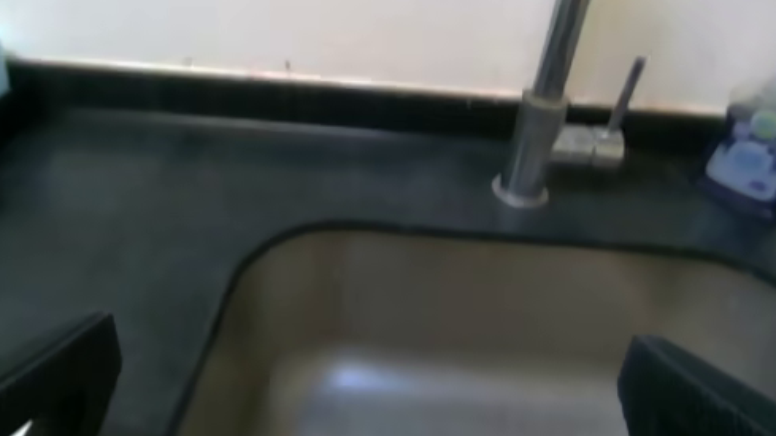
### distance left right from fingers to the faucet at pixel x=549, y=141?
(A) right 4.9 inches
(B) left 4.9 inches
(A) right 4.9 inches

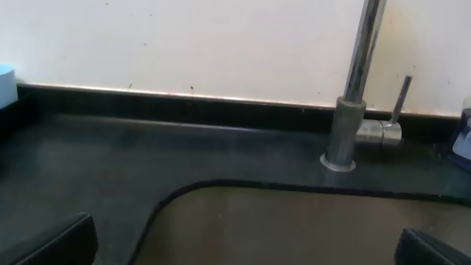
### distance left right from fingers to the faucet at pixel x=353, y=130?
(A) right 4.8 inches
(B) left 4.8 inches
(A) right 4.8 inches

